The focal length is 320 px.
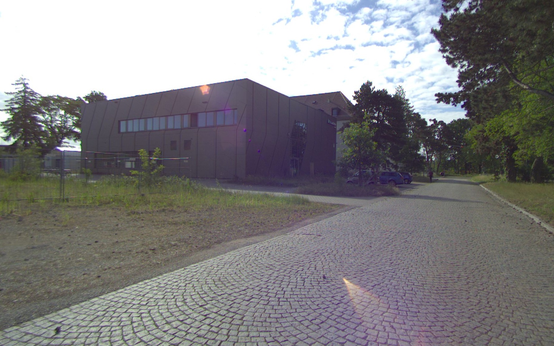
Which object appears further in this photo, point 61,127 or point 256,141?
point 61,127

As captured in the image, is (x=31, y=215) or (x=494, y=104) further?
(x=494, y=104)

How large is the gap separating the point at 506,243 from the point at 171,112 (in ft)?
119

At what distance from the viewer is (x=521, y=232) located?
26.2ft

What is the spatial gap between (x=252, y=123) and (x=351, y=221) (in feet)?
84.2

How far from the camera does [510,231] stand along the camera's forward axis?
797cm

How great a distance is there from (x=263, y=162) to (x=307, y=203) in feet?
72.2

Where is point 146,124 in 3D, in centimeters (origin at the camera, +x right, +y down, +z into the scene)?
(-1664, -597, 4035)

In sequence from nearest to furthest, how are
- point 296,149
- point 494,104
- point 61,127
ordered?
point 494,104 → point 296,149 → point 61,127

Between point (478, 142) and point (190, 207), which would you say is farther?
point (478, 142)

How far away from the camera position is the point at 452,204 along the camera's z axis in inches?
541

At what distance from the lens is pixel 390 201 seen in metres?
14.6

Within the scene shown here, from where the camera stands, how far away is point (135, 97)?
40553mm

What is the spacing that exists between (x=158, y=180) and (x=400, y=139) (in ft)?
174

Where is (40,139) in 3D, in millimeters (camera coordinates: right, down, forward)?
(-59182, -8044, 78807)

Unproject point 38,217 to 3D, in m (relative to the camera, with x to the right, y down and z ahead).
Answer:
(-6.10, 1.11, 8.08)

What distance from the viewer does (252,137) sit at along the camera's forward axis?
33.3m

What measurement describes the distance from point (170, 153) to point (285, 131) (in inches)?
559

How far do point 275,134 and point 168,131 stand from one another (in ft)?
41.8

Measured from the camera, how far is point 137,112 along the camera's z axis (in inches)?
1581

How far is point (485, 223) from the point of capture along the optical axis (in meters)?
9.28

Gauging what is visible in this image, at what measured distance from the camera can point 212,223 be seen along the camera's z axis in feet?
27.1

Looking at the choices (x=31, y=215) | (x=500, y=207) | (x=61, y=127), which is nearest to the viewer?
(x=31, y=215)
